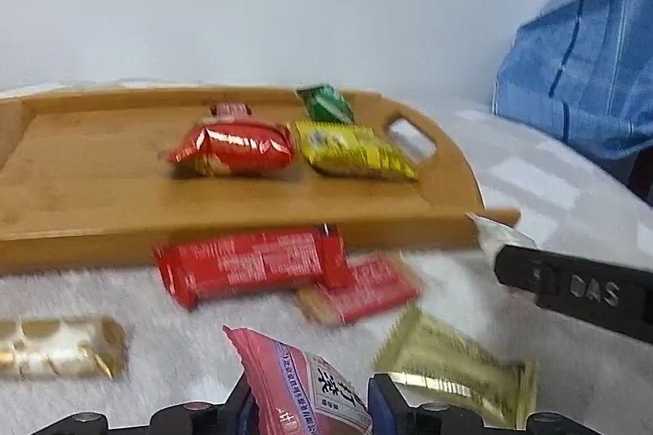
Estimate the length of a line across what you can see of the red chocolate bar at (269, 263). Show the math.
Actual span ≈ 9.2 cm
Edges: (162, 278), (344, 253)
Span in pixels = √((344 − 162)² + (278 − 253)²) = 184 px
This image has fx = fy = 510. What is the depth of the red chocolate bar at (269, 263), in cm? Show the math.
Distance = focal length × actual span ÷ span in pixels = 510 × 9.2 ÷ 184 = 25.5 cm
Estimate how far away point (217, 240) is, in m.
0.243
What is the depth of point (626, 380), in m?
0.240
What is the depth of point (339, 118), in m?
0.408
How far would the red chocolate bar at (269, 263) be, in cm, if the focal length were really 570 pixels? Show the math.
Distance = focal length × actual span ÷ span in pixels = 570 × 9.2 ÷ 184 = 28.5 cm
